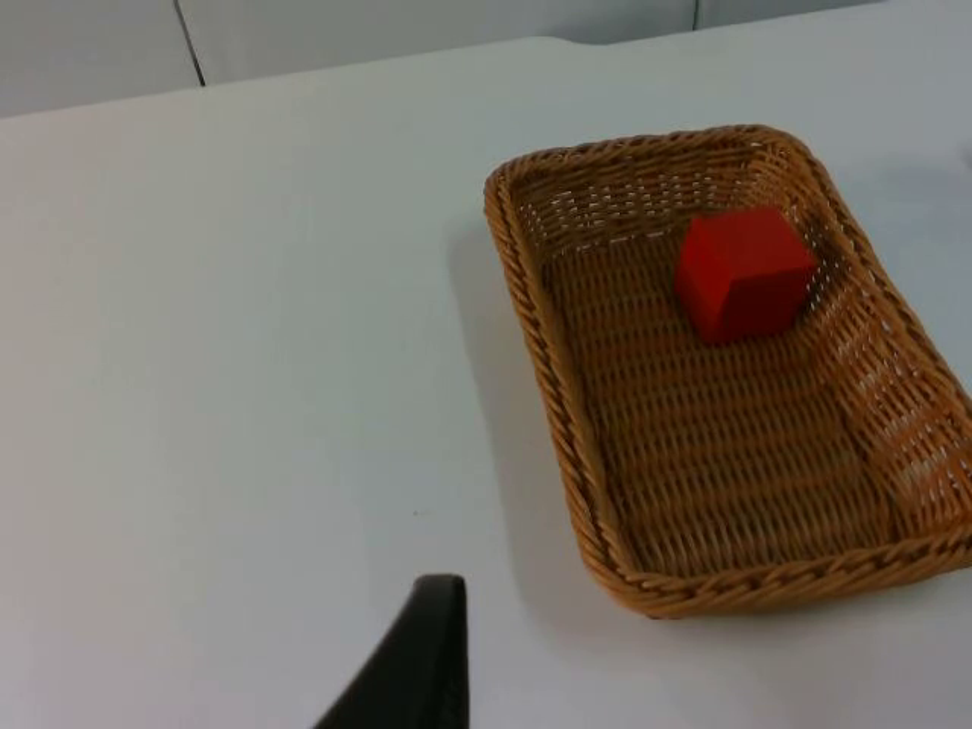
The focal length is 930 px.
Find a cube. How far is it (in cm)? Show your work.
Pixel: (743, 274)
Edges: (676, 286), (815, 261)
Size in pixels = sqrt((815 - 676)^2 + (286 - 261)^2) = 141 px
Real size ≈ 7.5 cm
Distance = focal length * real size / size in pixels = 930 * 7.5 / 141 = 49.5 cm
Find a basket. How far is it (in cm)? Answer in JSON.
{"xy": [535, 319], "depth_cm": 45.7}
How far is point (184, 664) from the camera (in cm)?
41.8
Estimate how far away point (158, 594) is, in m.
0.441
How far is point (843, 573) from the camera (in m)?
0.364
